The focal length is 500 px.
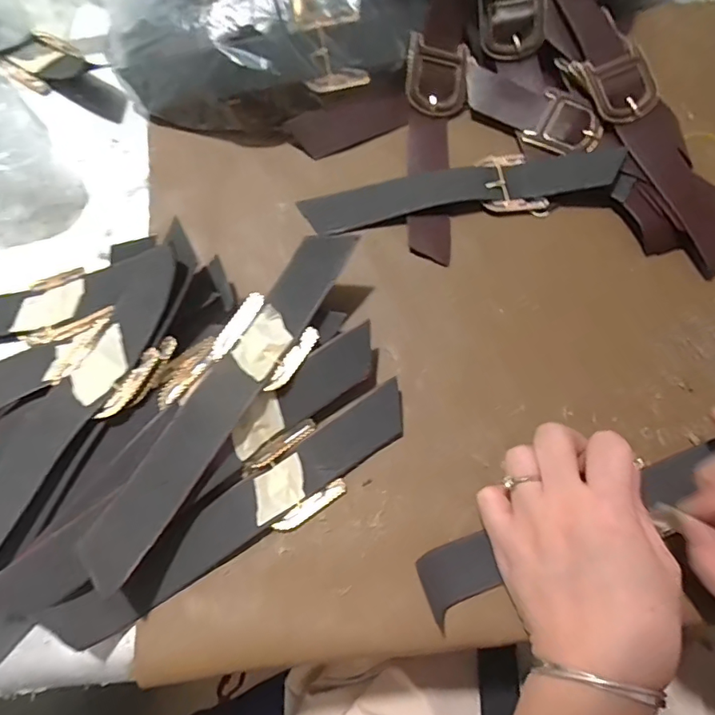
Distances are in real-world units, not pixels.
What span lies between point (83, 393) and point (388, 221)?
0.726 feet

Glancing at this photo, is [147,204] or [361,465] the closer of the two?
[361,465]

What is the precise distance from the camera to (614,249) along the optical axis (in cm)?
36.0

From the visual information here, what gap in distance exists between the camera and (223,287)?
0.316 metres

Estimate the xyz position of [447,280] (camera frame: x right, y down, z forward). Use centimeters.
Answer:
(6.2, -5.3, 34.9)

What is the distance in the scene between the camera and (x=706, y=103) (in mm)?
450

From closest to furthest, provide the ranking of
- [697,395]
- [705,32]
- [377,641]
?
[377,641] → [697,395] → [705,32]

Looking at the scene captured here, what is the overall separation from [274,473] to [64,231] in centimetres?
22.7

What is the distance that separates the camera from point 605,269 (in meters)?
0.356

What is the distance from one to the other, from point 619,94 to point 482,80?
0.099m

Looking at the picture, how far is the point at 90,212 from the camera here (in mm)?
357

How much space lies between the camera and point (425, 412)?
31.9 centimetres

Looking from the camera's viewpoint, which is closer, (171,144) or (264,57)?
(264,57)

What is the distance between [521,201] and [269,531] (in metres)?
0.282

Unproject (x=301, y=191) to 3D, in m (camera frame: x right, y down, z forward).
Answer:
(-0.041, -0.121, 0.366)

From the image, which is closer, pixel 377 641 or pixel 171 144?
pixel 377 641

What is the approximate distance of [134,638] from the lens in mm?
273

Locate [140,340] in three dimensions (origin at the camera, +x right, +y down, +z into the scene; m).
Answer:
(-0.122, -0.010, 0.284)

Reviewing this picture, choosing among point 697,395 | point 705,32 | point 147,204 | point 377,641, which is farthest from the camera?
point 705,32

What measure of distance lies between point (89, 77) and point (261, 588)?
1.290ft

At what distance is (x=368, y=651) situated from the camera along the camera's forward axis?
277 millimetres

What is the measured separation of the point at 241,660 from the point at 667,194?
0.402 meters

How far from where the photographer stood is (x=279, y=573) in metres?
0.286
